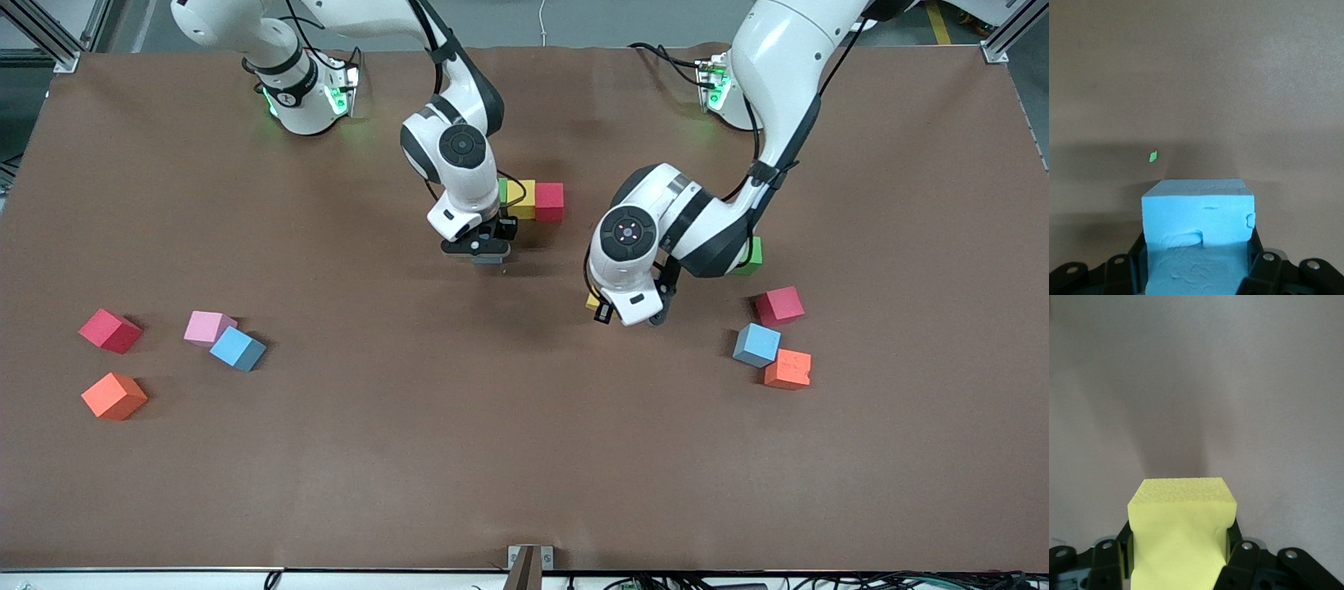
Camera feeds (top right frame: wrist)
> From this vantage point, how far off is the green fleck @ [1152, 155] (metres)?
0.186 m
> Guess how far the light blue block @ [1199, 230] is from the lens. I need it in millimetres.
126 mm
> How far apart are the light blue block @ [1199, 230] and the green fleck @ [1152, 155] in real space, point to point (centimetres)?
7.9 cm
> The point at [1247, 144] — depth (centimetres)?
17.9 cm
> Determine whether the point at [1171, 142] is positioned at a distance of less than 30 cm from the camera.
yes
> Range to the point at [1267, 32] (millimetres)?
166 mm
